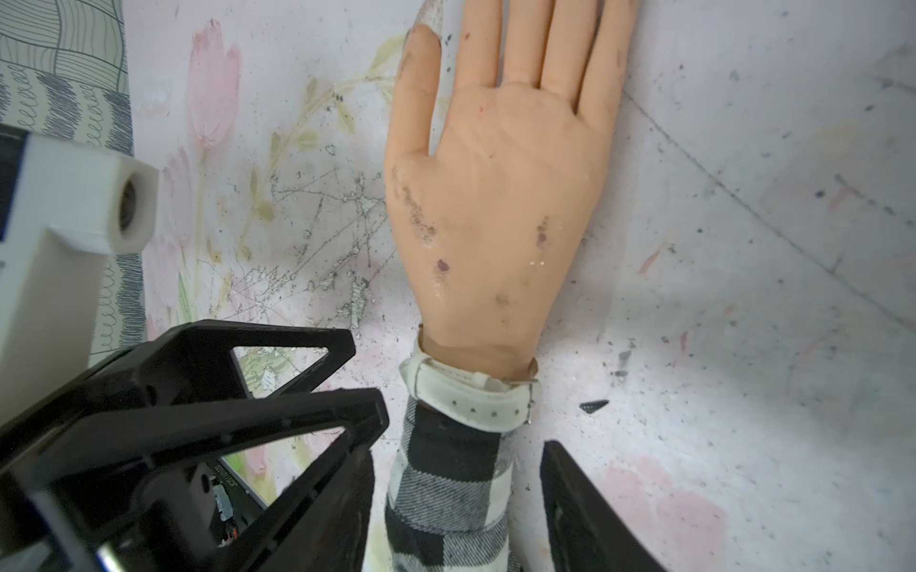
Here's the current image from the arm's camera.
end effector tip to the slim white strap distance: 0.024m
